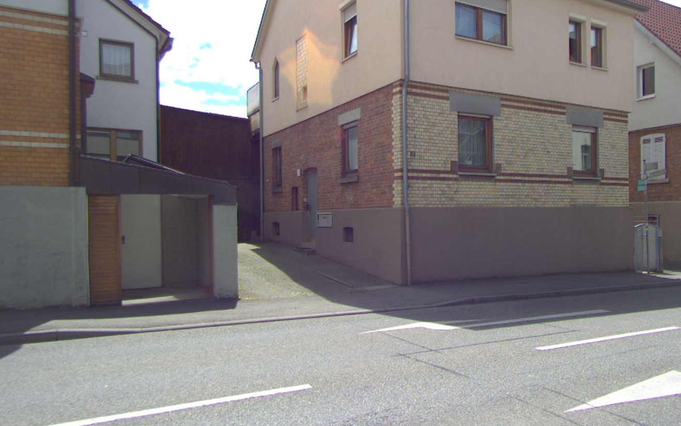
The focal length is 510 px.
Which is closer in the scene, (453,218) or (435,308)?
(435,308)

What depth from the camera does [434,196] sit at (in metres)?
11.9

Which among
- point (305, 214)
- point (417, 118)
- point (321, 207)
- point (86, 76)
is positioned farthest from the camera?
point (305, 214)

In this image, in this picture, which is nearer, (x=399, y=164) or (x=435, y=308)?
(x=435, y=308)

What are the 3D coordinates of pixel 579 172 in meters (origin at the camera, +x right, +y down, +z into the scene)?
(6.87, -1.13, 14.46)

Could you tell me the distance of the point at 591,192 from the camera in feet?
48.2

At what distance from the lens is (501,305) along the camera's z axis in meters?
8.96

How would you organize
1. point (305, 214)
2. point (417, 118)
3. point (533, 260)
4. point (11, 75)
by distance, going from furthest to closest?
point (305, 214) > point (533, 260) > point (417, 118) > point (11, 75)

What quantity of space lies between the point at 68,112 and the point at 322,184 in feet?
25.2

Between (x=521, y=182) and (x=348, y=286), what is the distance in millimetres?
5701

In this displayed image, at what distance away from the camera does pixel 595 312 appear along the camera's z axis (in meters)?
8.27

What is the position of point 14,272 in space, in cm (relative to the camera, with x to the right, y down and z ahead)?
(-503, 87, 788)

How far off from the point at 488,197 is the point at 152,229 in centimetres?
800

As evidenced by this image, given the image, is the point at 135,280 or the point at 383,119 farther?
the point at 383,119

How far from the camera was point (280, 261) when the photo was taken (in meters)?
13.4

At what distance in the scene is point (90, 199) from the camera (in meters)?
8.51

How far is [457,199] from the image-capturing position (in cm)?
1227

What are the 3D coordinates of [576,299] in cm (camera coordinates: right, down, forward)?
(450, 159, 961)

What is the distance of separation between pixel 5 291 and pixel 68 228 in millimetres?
1257

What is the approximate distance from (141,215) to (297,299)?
4.06 m

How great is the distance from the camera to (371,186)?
40.5 ft

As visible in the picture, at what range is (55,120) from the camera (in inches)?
324

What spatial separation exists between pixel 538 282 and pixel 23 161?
1033 cm
